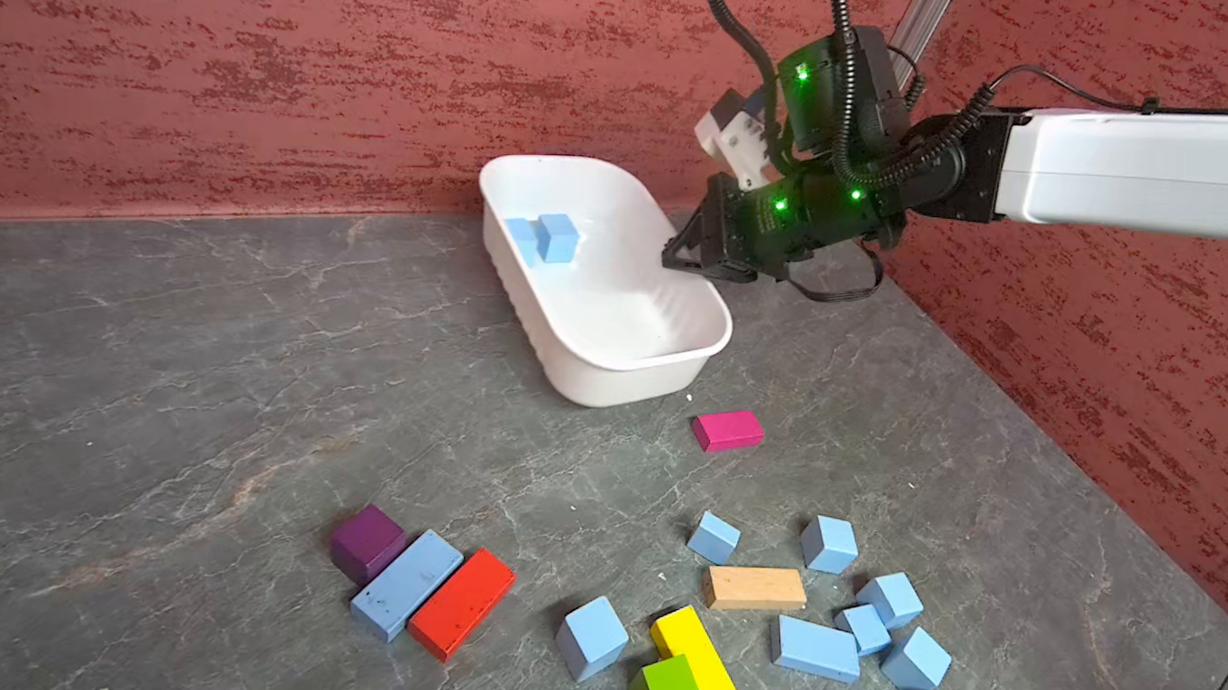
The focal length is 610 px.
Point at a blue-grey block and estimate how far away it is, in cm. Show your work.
Position in the image: (812, 649)
Edge pixels: (773, 638), (858, 660)
Span in pixels = sqrt((858 - 773)^2 + (660 - 638)^2) = 88 px
Actual span ≈ 6.4 cm
Depth = focal length * actual span / span in pixels = 610 * 6.4 / 88 = 44.4 cm
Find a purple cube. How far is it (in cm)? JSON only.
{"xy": [368, 543], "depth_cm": 35.3}
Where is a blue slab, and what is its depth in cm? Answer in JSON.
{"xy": [427, 562], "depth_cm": 37.2}
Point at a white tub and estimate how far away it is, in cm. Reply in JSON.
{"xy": [625, 325], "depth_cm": 56.6}
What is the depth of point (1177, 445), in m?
0.677
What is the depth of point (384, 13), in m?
0.497
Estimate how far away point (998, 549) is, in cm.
57.7
